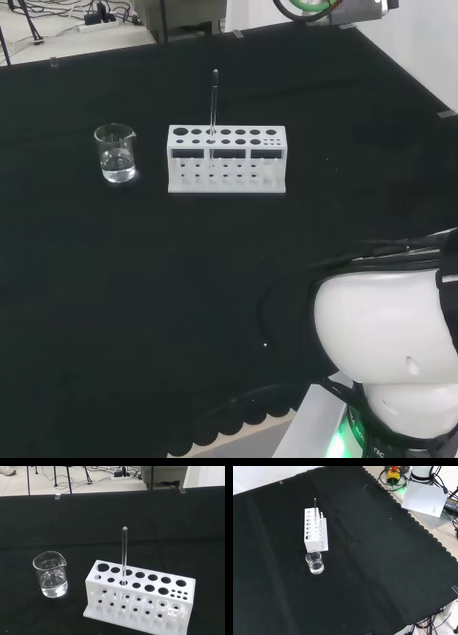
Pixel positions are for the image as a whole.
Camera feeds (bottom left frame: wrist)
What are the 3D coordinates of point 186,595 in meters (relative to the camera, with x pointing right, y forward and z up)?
(0.148, 0.526, -0.090)

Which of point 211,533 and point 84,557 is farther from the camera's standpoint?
point 211,533

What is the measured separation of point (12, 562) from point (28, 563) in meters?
0.05

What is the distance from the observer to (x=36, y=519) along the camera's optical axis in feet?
3.04

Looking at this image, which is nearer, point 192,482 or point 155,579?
point 155,579

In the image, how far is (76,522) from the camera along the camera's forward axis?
2.974 feet

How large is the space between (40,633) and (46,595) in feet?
0.32

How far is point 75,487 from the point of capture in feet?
9.17

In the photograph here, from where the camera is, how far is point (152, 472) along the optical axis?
7.958ft

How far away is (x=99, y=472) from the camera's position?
3.08m

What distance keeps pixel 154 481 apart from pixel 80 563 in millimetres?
2122

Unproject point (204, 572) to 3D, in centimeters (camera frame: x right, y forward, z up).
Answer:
(24.5, 70.1, -5.9)

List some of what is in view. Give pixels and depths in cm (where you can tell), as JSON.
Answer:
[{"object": "small clear glass beaker", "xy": [51, 574]}, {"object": "white plastic test tube rack", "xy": [140, 598], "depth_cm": 54.5}]

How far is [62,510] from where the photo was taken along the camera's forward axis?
3.202 ft

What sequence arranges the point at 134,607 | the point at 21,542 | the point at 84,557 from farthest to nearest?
the point at 21,542, the point at 84,557, the point at 134,607

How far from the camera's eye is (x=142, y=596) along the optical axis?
0.54 m

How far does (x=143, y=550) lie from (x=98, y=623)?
283mm

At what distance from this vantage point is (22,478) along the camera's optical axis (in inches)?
117.76
